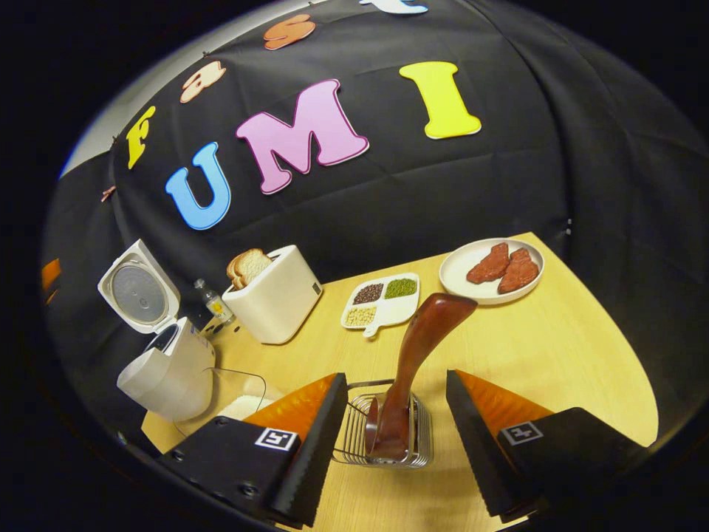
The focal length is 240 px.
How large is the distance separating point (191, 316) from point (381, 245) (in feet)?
3.192

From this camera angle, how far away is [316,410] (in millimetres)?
95

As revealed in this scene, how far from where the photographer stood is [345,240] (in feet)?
2.269

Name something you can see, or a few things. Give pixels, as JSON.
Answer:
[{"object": "rice cooker", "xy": [165, 369]}]

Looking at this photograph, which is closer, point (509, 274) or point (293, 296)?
point (509, 274)

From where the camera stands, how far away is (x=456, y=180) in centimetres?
54.4

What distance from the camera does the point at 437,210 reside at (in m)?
0.596

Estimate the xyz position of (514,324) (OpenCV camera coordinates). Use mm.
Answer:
(215, 92, 259)

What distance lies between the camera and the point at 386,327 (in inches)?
15.25

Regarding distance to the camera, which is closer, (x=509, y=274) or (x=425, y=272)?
(x=509, y=274)

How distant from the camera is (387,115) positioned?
1.621 ft

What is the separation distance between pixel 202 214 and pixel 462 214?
896 mm

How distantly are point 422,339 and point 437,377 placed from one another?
0.167 m

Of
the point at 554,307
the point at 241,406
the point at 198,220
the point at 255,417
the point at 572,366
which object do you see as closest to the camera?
the point at 255,417

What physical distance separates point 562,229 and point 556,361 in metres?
0.604

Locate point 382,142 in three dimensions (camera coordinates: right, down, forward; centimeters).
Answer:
(5.9, -36.6, 53.5)

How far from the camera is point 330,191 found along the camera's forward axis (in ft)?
2.064

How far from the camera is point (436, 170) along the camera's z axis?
543 mm
